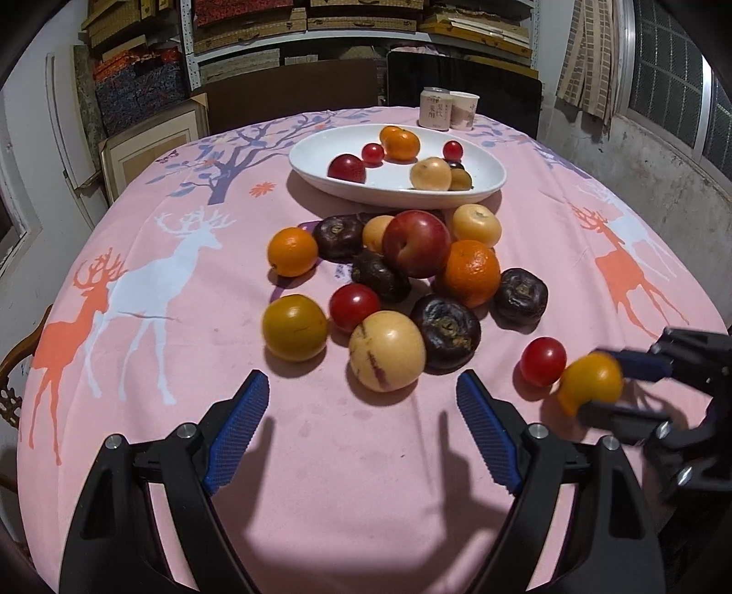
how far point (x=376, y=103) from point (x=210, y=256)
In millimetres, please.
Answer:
About 1334 mm.
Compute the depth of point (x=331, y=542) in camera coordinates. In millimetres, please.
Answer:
I'd say 91 mm.
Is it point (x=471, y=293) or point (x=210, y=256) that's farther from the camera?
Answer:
It's point (x=210, y=256).
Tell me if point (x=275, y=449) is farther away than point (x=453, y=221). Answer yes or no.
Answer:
no
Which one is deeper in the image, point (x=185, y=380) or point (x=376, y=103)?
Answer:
Point (x=376, y=103), I'd say.
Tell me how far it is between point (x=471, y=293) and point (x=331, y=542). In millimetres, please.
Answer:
It comes to 158 mm.
